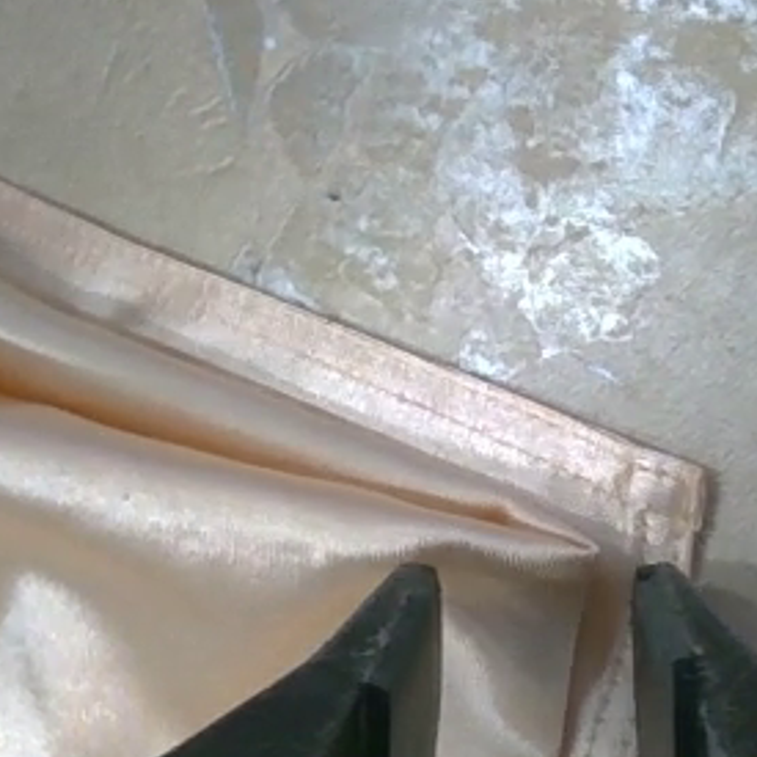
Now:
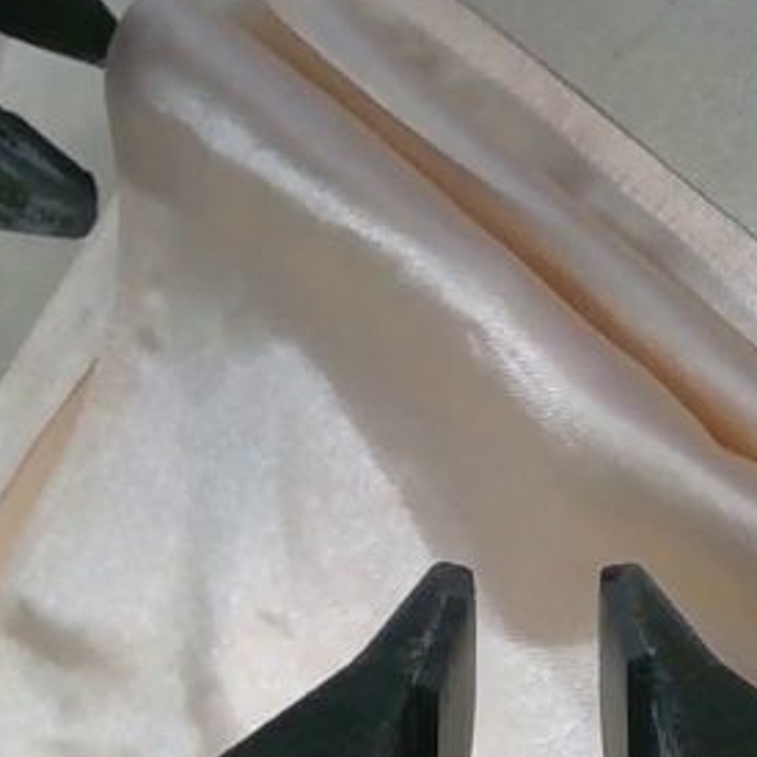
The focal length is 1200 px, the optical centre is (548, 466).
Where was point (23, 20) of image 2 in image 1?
moved
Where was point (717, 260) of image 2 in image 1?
[19, 229]
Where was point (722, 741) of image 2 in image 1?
on the gripper
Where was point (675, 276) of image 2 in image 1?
out of view
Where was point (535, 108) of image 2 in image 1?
out of view
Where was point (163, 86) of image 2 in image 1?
out of view
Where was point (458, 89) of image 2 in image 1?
out of view
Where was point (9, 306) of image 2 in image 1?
out of view
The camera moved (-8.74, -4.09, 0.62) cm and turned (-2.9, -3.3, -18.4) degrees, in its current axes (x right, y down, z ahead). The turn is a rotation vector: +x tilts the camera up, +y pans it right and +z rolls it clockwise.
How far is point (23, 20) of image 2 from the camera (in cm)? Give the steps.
In image 1: it moved, so can't triangulate
Depth ≈ 22.3 cm
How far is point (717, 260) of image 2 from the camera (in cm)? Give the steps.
In image 1: (19, 229)
Lens distortion: small
Corrected for the turn = (19, 229) rotated by (2.9, 3.3, 18.4) degrees = (201, 28)
Disparity in x = 201 − 717 = -516 px
Pixels from centre = 201 − 548 = -347 px
Depth = (focal length × move right − pixels from centre × move ahead) / disparity = (1200 × (-8.74) − (-347) × 0.62) / (-516) = (-10488 − (-215.14)) / (-516) = -10272.86 / (-516) = 19.9 cm
